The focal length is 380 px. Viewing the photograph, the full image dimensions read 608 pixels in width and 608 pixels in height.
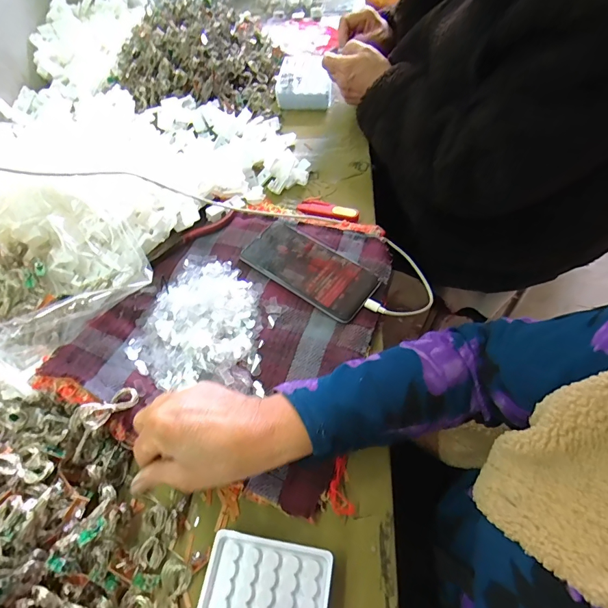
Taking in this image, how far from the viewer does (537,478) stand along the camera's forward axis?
0.261 metres

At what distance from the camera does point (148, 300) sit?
1.459 ft

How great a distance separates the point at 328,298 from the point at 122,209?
10.96 inches

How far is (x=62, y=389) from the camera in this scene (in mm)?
340

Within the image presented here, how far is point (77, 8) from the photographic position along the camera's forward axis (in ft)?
2.689

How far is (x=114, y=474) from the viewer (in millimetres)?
357

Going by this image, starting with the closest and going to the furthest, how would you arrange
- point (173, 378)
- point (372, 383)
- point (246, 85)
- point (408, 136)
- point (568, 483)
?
point (568, 483) → point (372, 383) → point (173, 378) → point (408, 136) → point (246, 85)

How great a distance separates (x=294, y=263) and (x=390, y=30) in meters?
0.479

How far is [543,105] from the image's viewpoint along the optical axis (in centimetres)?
41.1

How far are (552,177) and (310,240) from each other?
12.19 inches

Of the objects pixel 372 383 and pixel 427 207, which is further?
pixel 427 207

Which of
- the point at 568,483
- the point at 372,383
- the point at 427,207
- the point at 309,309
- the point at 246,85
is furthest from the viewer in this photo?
the point at 246,85

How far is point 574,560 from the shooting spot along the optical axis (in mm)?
207

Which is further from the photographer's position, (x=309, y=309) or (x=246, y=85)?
(x=246, y=85)

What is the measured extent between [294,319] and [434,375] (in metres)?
0.161

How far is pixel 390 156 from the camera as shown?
1.892 ft

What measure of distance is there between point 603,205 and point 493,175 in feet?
0.702

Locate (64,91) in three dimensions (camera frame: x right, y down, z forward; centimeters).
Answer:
(-45.6, -40.4, 72.9)

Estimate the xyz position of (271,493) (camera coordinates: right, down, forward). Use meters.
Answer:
(-0.028, 0.162, 0.329)

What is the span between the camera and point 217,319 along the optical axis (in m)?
0.415

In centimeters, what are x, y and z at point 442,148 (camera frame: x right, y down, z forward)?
(17.2, -19.2, 47.6)

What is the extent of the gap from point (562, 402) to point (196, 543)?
29.9 centimetres

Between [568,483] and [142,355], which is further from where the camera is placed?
[142,355]
